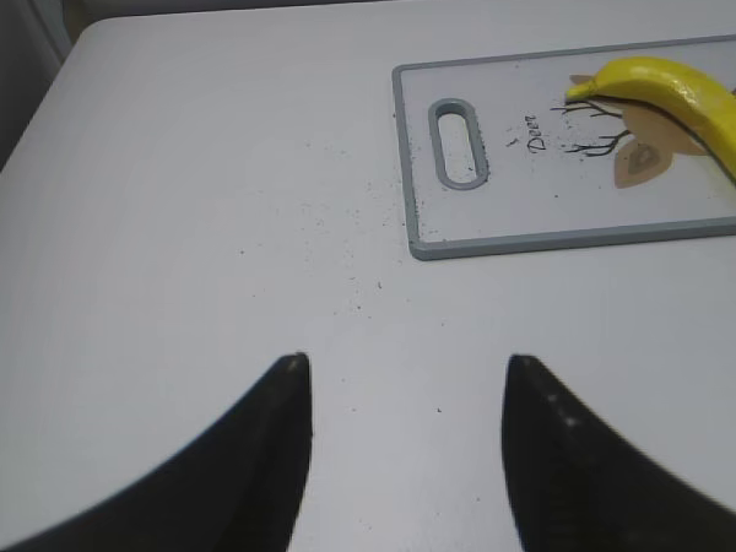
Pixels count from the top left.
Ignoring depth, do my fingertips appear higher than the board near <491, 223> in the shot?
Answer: No.
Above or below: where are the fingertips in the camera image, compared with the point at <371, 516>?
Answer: The fingertips appear above the point at <371, 516> in the camera image.
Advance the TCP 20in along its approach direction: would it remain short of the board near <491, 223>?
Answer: No.
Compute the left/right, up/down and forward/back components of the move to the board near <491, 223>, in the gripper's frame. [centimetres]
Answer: Move 6.4cm to the right, 6.8cm down and 30.8cm forward.
